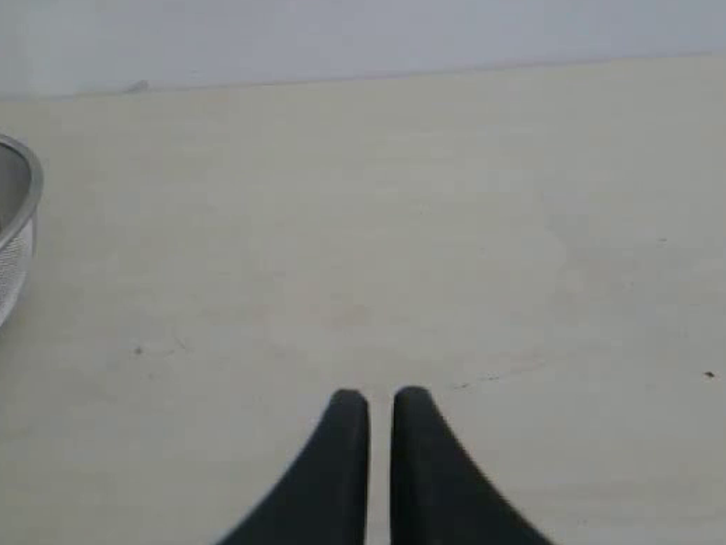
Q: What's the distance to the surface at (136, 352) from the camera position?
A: Approximately 39.3 cm
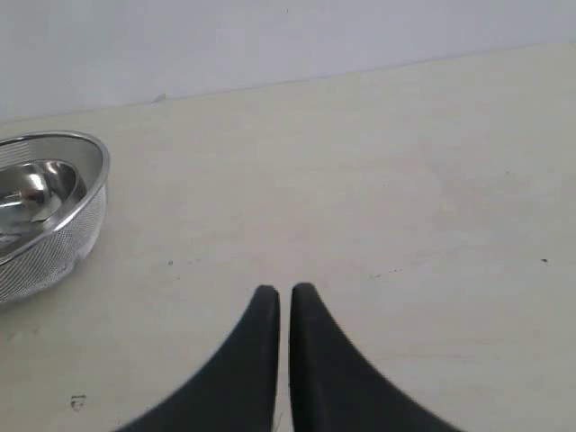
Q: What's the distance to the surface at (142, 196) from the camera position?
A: Approximately 46.4 cm
